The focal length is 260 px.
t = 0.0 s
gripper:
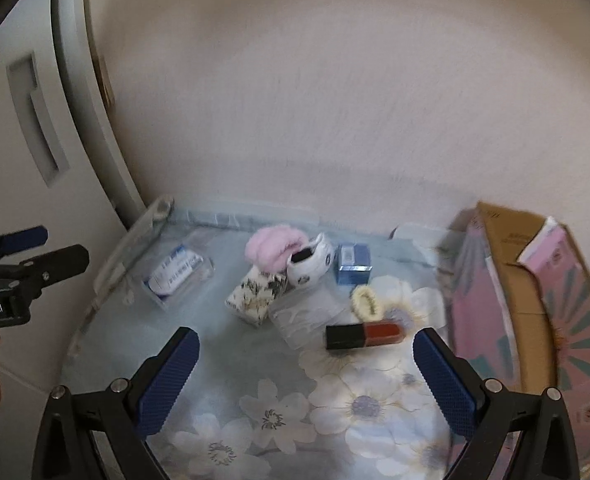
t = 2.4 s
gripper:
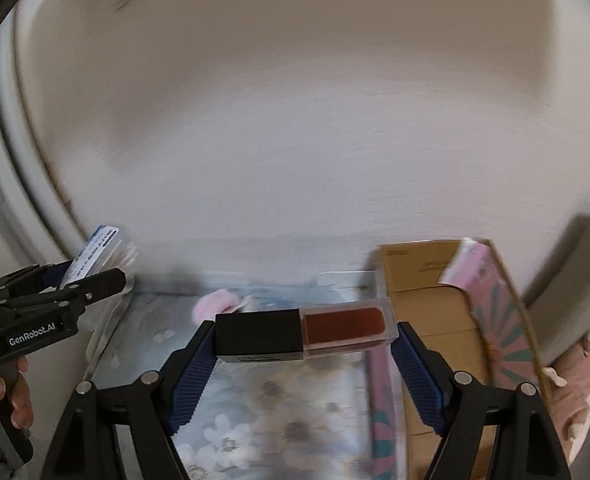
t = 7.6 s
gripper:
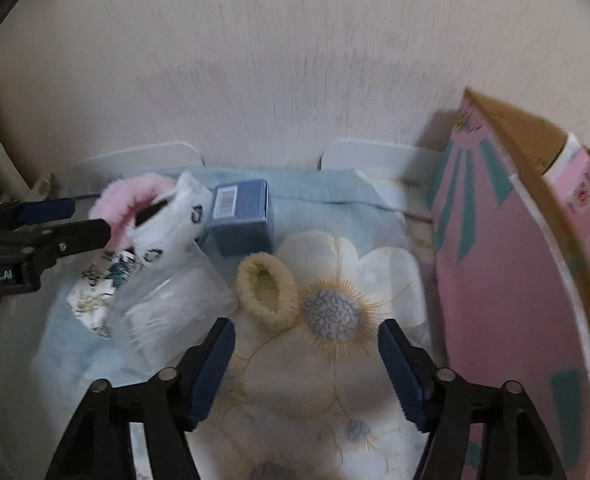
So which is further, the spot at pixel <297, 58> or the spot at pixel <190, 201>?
the spot at pixel <190, 201>
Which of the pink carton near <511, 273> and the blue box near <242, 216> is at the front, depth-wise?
the pink carton
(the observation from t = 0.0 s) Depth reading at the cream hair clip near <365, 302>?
26.9 centimetres
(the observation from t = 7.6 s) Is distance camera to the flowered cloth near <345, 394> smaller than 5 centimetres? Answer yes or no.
no
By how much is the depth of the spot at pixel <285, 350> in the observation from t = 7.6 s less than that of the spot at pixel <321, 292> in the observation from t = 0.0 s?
15.3 centimetres
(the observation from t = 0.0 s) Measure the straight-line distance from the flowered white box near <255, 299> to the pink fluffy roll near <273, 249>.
5.8 centimetres
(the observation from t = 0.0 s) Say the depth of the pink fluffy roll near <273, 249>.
27.4 centimetres
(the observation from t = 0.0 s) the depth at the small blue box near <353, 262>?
26.8 centimetres
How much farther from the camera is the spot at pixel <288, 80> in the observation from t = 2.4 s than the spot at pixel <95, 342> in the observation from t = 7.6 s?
5.3 centimetres
